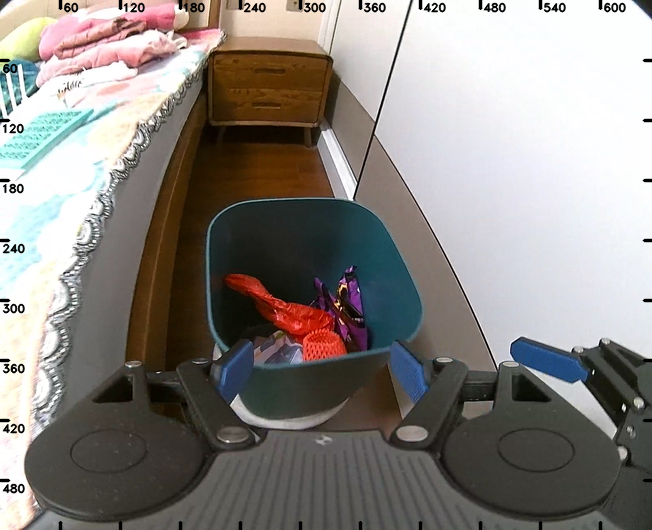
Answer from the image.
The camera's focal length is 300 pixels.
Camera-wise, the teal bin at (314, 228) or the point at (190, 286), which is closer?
The teal bin at (314, 228).
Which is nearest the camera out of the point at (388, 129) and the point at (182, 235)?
The point at (388, 129).
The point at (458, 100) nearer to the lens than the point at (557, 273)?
No.
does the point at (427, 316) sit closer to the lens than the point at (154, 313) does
No.
